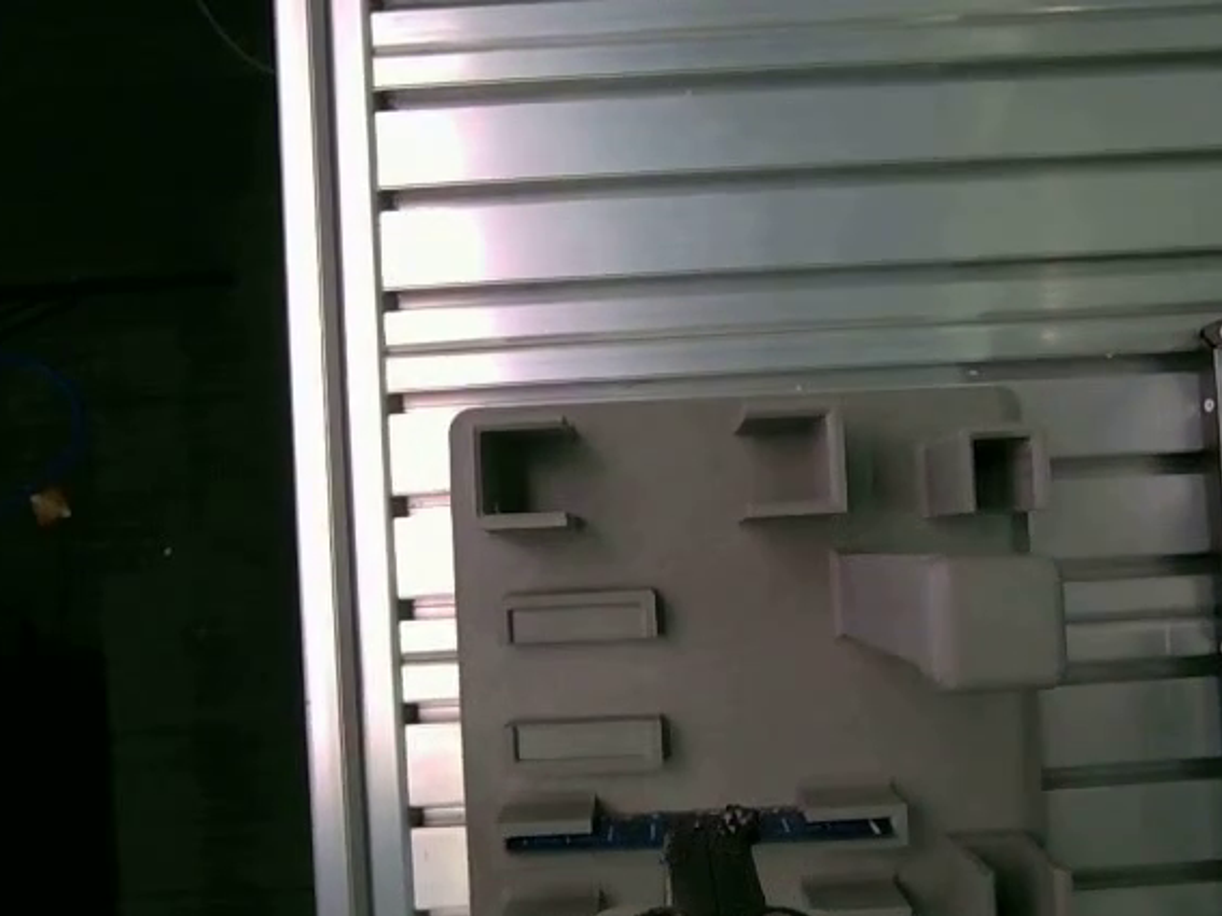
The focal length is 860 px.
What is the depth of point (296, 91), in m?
0.332
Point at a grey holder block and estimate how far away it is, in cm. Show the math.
Location: (975, 623)
Edge pixels: (948, 557), (948, 688)
Size in the image = 688 - 557 = 131 px
Real size ~ 2.9 cm
Depth = focal length * real size / size in the image = 860 * 2.9 / 131 = 19.0 cm
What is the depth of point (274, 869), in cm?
112.9
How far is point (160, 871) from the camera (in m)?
1.132
